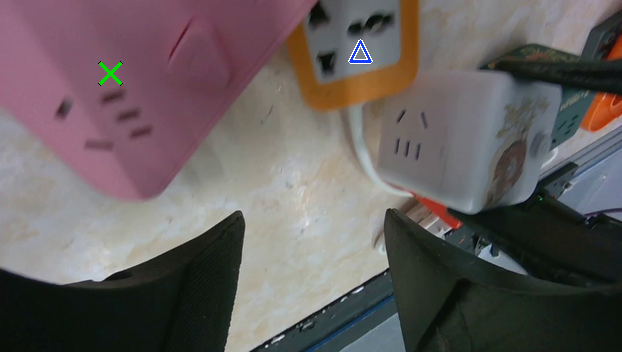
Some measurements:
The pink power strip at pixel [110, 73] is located 0.097m from the end effector's fingertips.
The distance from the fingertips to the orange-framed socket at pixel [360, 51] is 0.075m.
